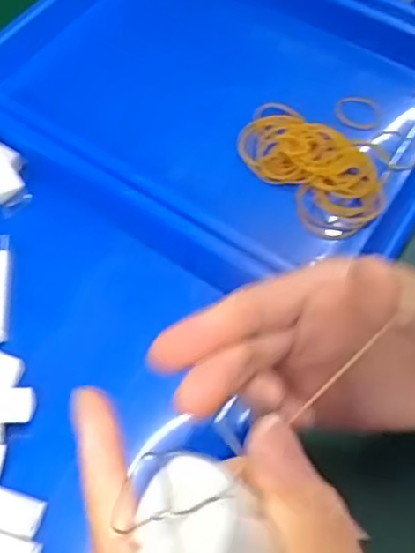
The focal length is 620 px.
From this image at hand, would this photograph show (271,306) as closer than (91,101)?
Yes

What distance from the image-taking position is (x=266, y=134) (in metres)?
0.448

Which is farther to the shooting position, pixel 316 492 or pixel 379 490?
pixel 379 490

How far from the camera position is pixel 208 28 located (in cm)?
51.7

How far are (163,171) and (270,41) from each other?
0.611 feet

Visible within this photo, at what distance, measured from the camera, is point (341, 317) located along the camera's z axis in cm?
26.6

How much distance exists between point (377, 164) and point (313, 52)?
13.3 cm

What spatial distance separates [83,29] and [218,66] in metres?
0.116

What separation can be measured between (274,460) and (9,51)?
0.382m

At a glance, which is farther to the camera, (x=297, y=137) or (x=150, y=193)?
(x=297, y=137)

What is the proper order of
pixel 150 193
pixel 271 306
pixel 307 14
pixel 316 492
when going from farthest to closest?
pixel 307 14 > pixel 150 193 > pixel 271 306 > pixel 316 492

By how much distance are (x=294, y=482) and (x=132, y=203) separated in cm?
24.3

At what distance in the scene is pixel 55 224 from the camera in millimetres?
404

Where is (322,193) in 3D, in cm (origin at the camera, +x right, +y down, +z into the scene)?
(7.6, -5.6, 42.6)

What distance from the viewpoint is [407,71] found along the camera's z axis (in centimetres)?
48.6

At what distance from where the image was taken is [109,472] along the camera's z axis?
190 millimetres

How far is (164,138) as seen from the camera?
447 mm

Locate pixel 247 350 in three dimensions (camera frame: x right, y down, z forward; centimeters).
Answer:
(1.5, 2.9, 24.9)

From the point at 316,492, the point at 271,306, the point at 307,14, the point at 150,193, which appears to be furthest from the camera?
the point at 307,14

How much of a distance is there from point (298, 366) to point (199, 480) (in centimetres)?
11.2

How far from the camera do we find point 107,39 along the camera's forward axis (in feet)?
1.661

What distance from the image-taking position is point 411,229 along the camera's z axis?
0.424m

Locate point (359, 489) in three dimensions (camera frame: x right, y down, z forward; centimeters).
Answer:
(9.0, 12.7, 39.3)
